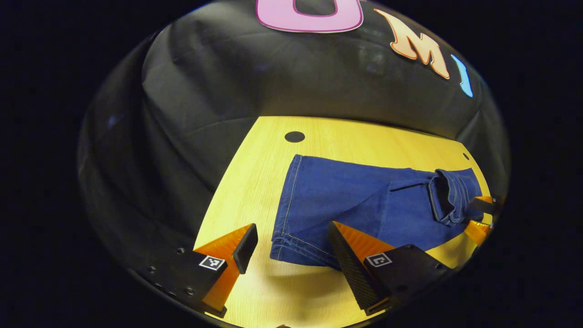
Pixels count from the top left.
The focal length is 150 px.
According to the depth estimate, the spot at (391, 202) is 218mm from the camera.
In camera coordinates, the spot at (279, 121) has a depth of 431mm.
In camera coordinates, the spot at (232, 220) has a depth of 211mm.
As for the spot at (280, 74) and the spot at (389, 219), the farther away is the spot at (280, 74).
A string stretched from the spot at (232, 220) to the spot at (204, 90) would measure 417mm.
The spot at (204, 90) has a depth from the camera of 330mm.
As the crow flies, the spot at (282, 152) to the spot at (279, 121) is 162mm.
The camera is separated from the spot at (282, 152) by 328mm.
